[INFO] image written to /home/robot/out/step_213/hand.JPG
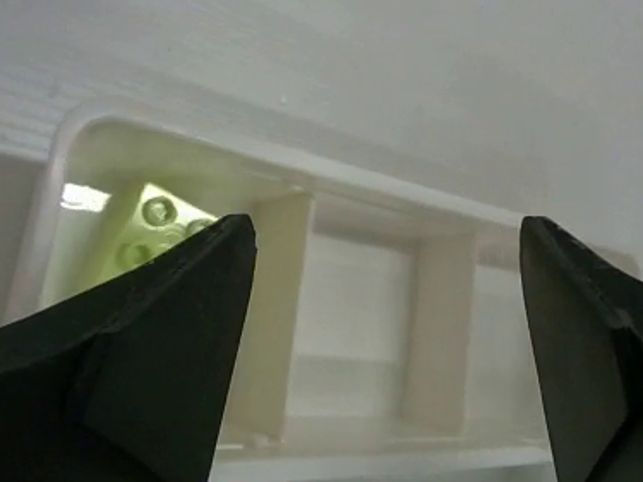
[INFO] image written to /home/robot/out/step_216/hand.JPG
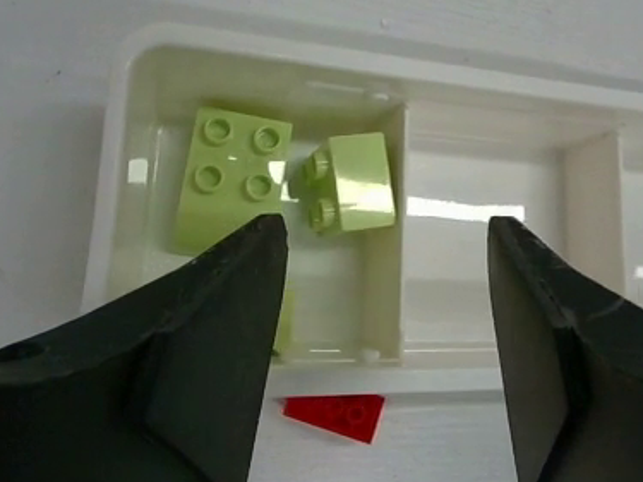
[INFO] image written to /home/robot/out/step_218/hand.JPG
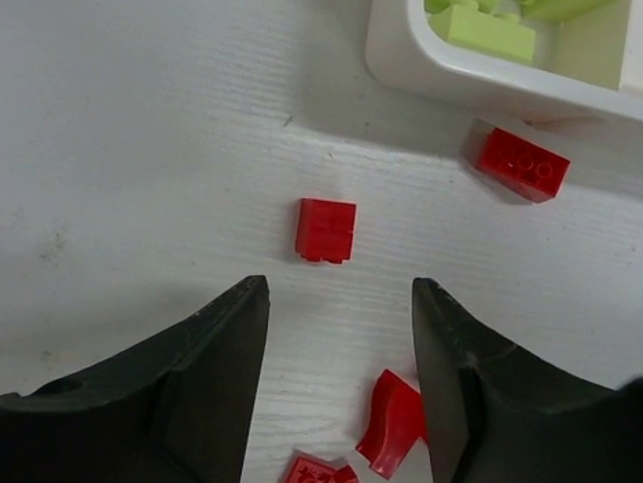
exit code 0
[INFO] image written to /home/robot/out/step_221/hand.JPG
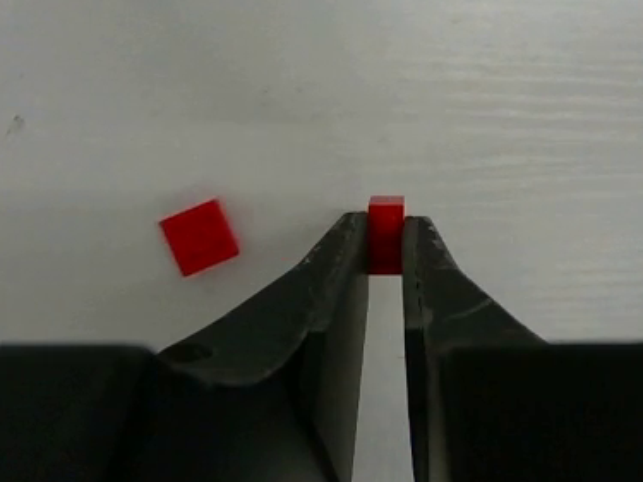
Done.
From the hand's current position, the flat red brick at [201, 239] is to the left.
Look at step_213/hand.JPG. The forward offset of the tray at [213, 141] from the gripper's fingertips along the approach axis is 4.5 centimetres.
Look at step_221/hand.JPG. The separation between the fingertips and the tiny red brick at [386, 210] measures 0.6 centimetres.
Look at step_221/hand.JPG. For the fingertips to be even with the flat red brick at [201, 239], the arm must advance 1.1 centimetres.
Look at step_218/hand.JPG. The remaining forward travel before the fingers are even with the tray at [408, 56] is 4.7 centimetres.
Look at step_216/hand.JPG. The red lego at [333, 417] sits 10.7 centimetres from the gripper's fingertips.
